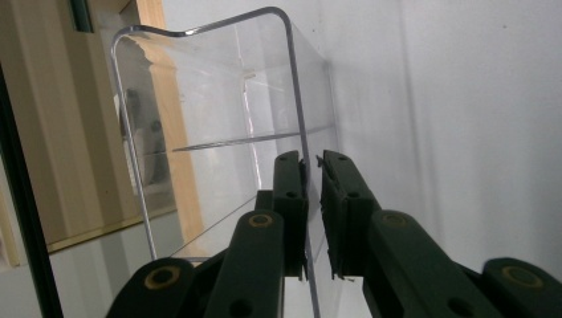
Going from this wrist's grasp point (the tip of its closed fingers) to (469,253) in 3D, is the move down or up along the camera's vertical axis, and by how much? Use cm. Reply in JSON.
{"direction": "down", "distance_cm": 4.0}

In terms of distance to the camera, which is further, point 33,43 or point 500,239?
point 33,43

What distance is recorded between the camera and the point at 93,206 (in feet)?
3.716

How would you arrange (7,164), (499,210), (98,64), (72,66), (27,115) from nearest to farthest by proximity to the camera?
(499,210) → (7,164) → (27,115) → (72,66) → (98,64)

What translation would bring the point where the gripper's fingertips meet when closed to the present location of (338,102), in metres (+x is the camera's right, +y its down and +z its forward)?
(0.025, -0.042, 0.063)

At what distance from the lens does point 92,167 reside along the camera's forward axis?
1.142 meters

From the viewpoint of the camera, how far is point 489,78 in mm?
125

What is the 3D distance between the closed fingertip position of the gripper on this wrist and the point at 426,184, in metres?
0.077

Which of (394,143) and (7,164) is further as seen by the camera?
(7,164)

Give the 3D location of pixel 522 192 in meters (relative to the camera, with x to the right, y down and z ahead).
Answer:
(0.105, 0.015, 0.125)

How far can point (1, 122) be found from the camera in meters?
0.701

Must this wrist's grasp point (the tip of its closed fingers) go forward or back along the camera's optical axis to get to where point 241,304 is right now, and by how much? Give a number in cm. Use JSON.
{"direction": "back", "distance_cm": 6.4}

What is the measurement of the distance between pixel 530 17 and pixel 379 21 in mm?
63

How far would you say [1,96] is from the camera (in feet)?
2.312

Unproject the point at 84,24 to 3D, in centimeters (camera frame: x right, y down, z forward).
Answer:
(-80.9, -55.2, 116.9)

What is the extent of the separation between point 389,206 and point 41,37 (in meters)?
1.386

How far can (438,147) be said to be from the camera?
0.472 ft

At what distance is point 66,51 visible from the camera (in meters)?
1.114

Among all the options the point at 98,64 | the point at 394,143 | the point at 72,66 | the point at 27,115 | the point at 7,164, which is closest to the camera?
the point at 394,143

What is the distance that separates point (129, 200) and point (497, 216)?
1.356m

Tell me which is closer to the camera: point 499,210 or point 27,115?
point 499,210

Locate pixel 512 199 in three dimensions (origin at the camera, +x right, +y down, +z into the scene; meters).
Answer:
(0.103, 0.018, 0.128)

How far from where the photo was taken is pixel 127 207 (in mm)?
1234

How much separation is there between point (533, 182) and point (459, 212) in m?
0.033

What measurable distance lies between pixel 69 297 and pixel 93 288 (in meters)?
0.074

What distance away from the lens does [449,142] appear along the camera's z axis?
14.0 cm

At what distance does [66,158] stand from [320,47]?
123.2 centimetres
